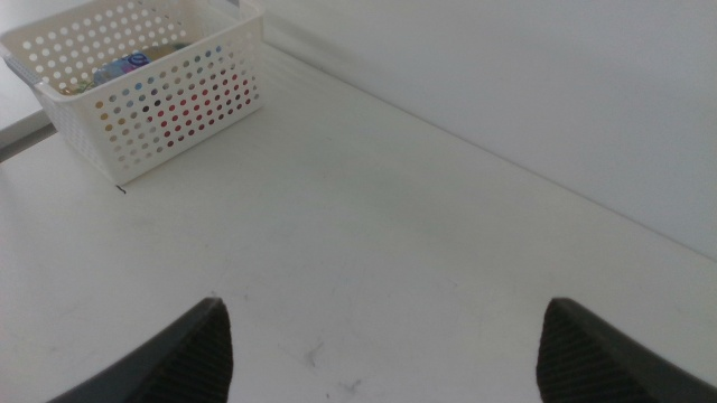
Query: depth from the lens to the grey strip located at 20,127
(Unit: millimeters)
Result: 682 mm
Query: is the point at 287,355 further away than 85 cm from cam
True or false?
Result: false
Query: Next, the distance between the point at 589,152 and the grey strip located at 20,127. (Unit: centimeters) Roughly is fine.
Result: 73 cm
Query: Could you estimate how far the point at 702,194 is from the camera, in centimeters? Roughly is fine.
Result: 53 cm
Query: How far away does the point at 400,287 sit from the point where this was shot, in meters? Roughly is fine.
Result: 0.53 m
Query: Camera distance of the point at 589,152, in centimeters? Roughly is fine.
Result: 59 cm
